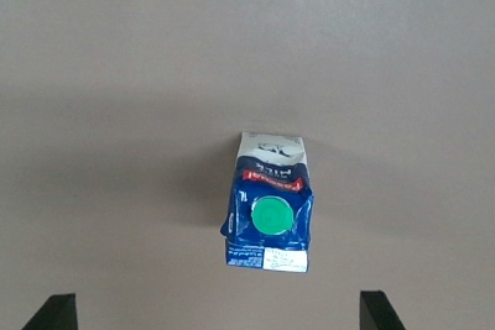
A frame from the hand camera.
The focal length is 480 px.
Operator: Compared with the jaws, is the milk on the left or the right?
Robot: right
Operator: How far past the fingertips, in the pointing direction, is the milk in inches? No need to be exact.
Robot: 9 inches
